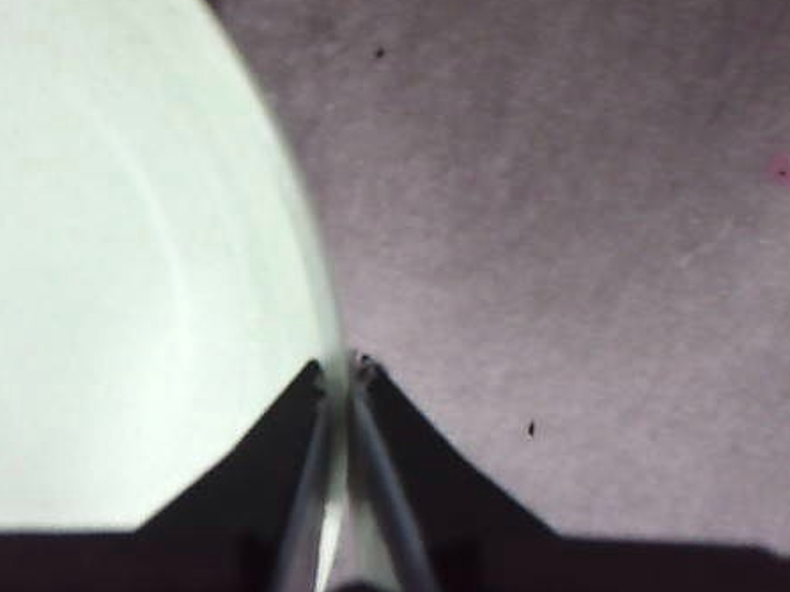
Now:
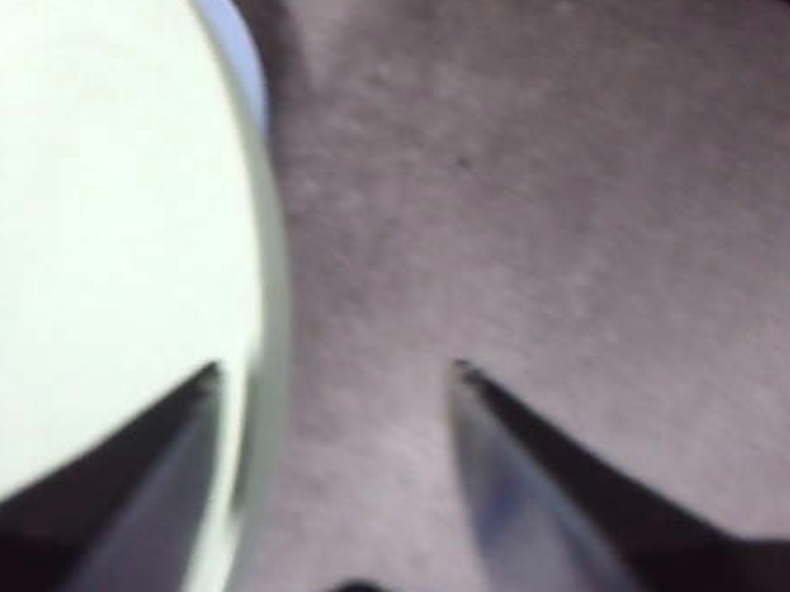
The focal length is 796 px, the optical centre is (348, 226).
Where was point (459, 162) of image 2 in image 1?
[376, 52]
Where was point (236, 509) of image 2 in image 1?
moved
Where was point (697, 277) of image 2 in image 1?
[616, 151]
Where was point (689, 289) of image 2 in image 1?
[609, 164]
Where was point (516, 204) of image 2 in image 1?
[435, 92]
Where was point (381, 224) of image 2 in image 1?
[300, 124]
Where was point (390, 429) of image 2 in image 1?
hidden
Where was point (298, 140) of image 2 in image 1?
hidden
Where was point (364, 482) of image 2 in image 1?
hidden
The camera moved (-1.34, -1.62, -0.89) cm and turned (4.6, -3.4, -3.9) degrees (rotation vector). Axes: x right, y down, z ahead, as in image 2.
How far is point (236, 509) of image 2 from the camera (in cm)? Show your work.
Same point in image 1: it moved, so can't triangulate
Estimated depth: about 12.2 cm
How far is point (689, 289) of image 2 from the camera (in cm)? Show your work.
Same point in image 1: (609, 164)
Lens distortion: small
Without the rotation = (609, 164) rotated by (-4.6, 3.4, 3.9) degrees = (663, 247)
Parallax in y = 247 - 289 = -42 px
Pixels from centre = 247 - 226 = 21 px
Depth = (focal length * move down - pixels from centre * move ahead) / parallax = (796 * (-1.62) - 21 * (-0.89)) / (-42) = (-1289.52 - (-18.69)) / (-42) = -1270.83 / (-42) = 30.3 cm
